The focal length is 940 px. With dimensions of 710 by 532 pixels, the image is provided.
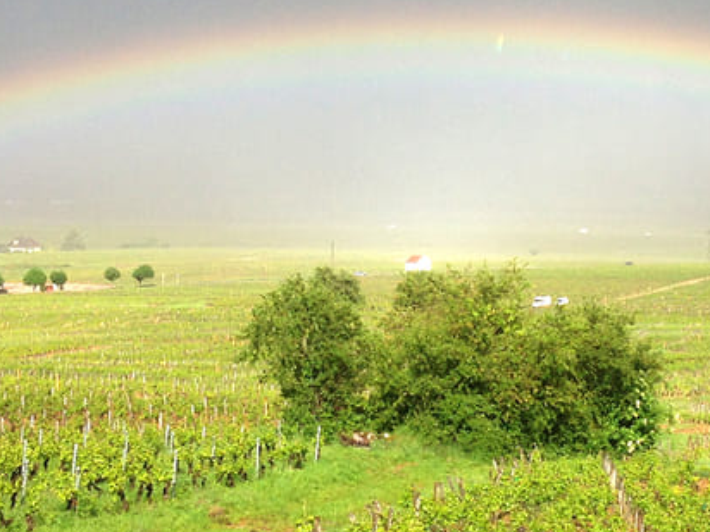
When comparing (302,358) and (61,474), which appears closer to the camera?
(61,474)

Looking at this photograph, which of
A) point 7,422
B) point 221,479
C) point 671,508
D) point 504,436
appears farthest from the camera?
point 7,422

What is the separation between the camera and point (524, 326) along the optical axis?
33.6 metres

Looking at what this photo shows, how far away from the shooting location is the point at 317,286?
37.3m

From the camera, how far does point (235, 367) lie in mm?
64388

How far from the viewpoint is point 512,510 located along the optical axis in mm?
21957

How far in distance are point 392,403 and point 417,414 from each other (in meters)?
1.09

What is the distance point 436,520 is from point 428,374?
1439 centimetres

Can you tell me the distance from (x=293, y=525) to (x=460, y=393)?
36.2 ft

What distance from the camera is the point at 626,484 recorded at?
79.9 feet

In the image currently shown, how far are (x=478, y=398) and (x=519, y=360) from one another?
6.46ft

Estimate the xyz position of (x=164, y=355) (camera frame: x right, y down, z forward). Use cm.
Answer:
(-1387, 666, 7283)

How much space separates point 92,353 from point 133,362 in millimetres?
8040

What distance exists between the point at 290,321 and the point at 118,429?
7679mm

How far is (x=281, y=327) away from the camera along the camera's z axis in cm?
3619

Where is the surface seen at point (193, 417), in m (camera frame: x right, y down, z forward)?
(-6.55, 6.34, 40.78)

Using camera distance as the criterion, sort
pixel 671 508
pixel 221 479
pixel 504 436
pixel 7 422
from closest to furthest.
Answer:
1. pixel 671 508
2. pixel 221 479
3. pixel 504 436
4. pixel 7 422

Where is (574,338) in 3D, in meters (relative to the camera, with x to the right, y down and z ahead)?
(7.67, 2.52, 32.08)

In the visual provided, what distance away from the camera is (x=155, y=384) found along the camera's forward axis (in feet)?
171

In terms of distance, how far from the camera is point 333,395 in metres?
36.0

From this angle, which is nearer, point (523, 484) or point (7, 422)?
point (523, 484)

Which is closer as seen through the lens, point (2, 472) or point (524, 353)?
point (2, 472)

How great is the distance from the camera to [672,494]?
2297 centimetres
